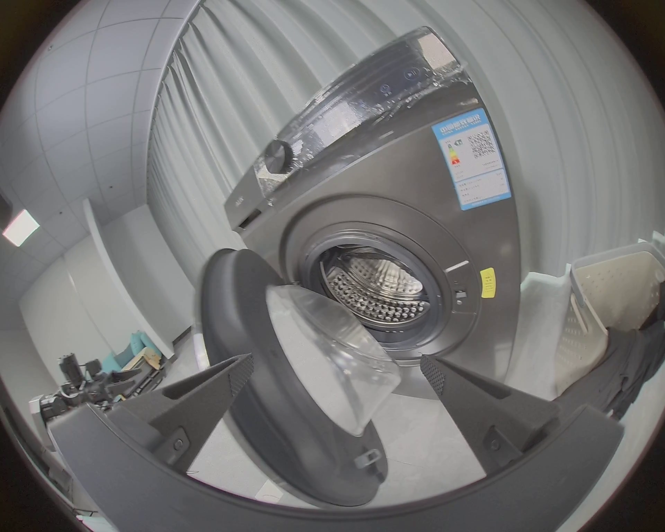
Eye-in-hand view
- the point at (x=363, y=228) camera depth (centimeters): 29
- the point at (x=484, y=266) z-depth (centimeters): 21
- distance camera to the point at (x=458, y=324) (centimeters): 29
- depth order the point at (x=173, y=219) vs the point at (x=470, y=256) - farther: point at (x=173, y=219)
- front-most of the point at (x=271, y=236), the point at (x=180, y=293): point at (x=271, y=236)
